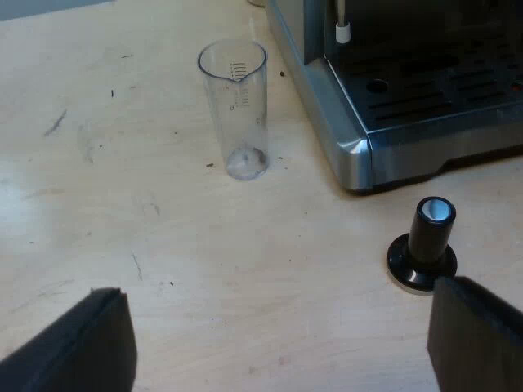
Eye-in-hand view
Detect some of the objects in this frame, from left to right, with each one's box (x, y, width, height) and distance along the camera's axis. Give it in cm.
- clear plastic measuring cup: [198, 39, 71, 141]; 39.9 cm
- silver espresso machine: [266, 0, 257, 192]; 41.9 cm
- black coffee tamper: [387, 197, 70, 95]; 35.1 cm

